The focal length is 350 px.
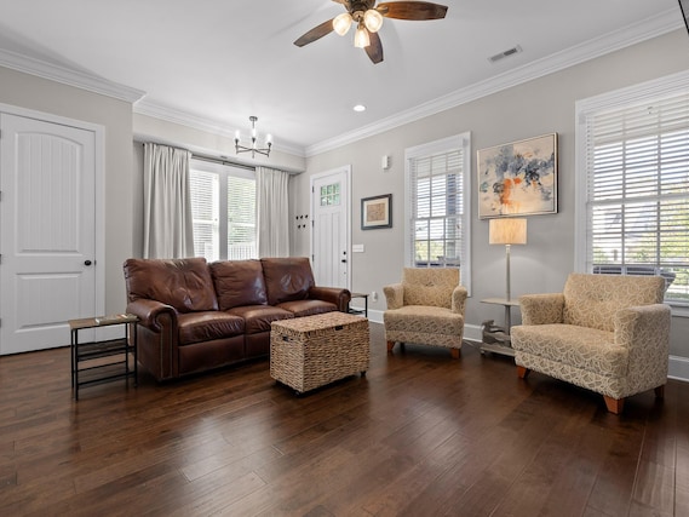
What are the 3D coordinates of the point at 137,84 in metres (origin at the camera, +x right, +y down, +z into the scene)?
(-2.26, -1.91, 3.87)

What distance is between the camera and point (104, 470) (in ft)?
5.20

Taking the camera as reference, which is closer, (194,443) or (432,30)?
(194,443)

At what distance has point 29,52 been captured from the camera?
3.29m

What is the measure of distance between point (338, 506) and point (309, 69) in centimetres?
364

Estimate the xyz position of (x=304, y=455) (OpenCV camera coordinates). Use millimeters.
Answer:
(-193, 956, 1702)

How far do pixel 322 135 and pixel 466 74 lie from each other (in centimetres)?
244

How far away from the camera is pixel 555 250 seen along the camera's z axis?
3347 millimetres

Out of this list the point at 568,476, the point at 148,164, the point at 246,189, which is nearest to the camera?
the point at 568,476

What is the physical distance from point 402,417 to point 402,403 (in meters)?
0.20

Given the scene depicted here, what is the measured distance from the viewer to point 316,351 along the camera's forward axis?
247 cm

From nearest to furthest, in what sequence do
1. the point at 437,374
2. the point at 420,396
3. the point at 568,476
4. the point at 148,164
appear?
1. the point at 568,476
2. the point at 420,396
3. the point at 437,374
4. the point at 148,164

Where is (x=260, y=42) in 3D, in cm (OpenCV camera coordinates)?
(-74, -191, 311)

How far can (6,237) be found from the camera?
3367mm

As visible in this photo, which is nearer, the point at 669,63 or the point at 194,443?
the point at 194,443

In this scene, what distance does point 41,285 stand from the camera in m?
3.54

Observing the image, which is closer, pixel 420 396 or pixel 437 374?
pixel 420 396

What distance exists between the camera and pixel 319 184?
5.90 m

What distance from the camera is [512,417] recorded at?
82.6 inches

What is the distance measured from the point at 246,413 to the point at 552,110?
3740mm

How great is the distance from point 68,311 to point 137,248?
3.94 ft

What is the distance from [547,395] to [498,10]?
2.85 metres

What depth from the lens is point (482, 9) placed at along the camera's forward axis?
2.64 metres
